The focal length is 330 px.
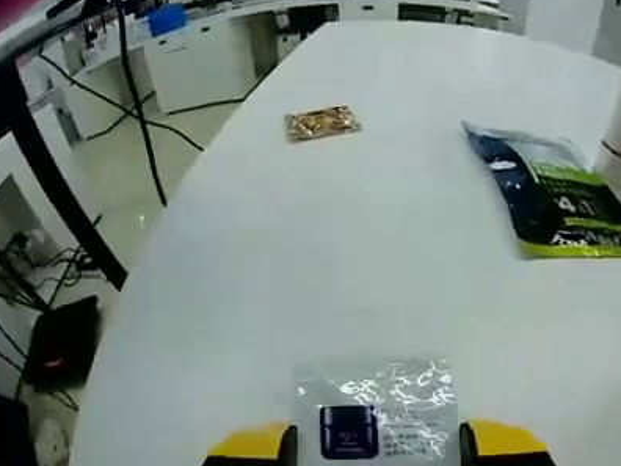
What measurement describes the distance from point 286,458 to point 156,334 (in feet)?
0.355

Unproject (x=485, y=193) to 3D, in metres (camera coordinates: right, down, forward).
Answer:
(0.116, -0.029, 0.200)

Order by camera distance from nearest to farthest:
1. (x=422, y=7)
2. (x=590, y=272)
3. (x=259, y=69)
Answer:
(x=590, y=272) < (x=422, y=7) < (x=259, y=69)

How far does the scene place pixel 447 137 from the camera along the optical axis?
0.261 metres

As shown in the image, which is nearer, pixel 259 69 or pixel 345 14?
pixel 345 14

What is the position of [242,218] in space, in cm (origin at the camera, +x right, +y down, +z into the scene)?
(-4.5, -1.0, 21.3)

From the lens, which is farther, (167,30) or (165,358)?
(167,30)

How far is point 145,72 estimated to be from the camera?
2.877 metres

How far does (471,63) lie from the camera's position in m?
0.443

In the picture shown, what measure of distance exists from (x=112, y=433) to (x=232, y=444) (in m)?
0.089

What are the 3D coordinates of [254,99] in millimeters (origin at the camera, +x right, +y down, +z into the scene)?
(-74, -165, 384)

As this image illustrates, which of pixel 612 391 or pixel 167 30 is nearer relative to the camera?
pixel 612 391

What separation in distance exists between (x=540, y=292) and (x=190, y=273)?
195 millimetres

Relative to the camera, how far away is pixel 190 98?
2.472 m

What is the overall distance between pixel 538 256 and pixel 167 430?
214 mm

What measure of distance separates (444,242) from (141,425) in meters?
0.186

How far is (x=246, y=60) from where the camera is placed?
2394 mm

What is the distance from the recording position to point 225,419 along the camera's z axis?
0.395 feet

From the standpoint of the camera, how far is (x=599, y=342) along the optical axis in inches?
4.32

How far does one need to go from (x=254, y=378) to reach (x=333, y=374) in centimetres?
3.5

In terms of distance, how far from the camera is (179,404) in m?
0.128

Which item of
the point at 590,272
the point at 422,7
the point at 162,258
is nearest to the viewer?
the point at 590,272

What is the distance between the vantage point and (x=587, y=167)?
212 mm
